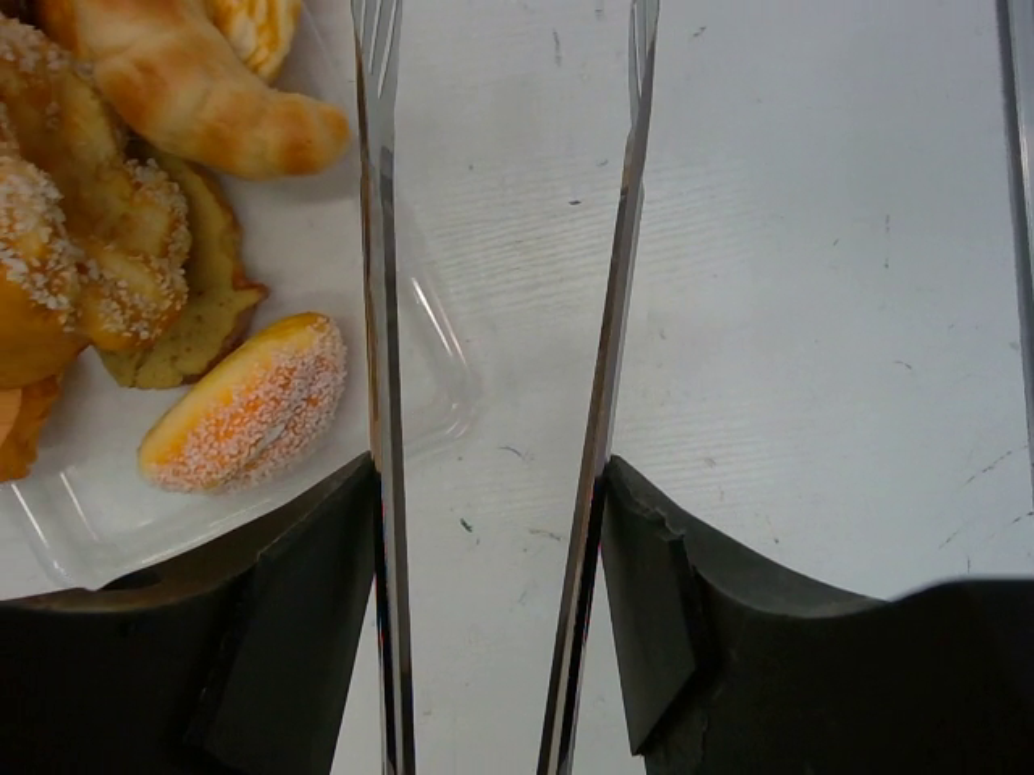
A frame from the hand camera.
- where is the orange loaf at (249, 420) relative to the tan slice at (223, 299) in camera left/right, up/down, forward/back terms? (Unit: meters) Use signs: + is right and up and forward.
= 0.03, -0.05, -0.03
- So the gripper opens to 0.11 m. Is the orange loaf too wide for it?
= No.
